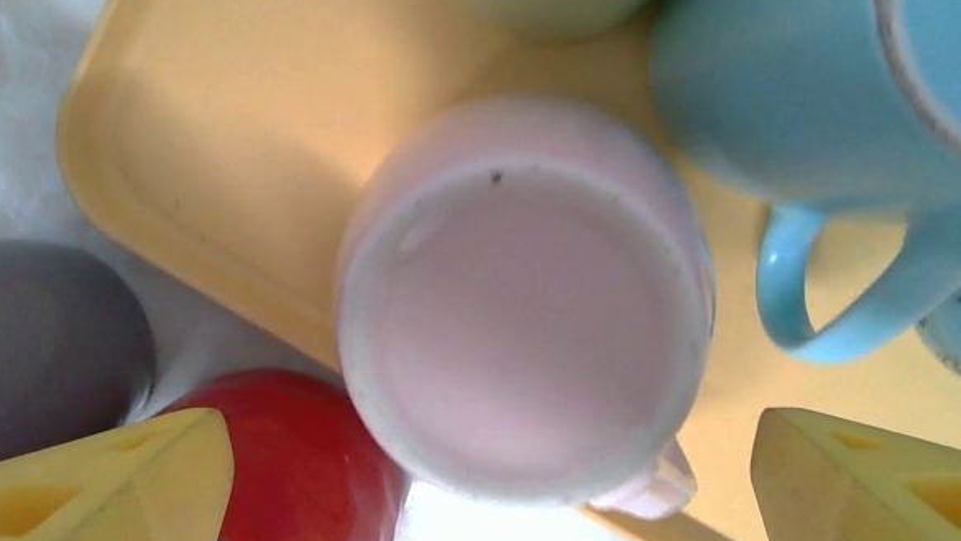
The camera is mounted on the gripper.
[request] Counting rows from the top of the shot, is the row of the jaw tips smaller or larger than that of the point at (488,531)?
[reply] Smaller
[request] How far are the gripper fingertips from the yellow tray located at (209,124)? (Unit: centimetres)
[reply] About 14.7 centimetres
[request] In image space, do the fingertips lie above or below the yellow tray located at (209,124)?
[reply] Below
